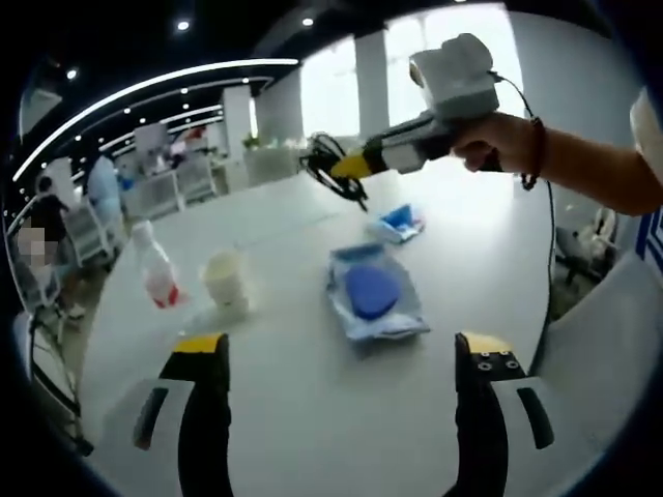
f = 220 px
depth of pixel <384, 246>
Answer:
450 millimetres
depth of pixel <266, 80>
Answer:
4185 millimetres
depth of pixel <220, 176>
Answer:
2633 millimetres
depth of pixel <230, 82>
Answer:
3551 millimetres
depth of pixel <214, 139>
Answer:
4773 millimetres
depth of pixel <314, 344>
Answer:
254 millimetres
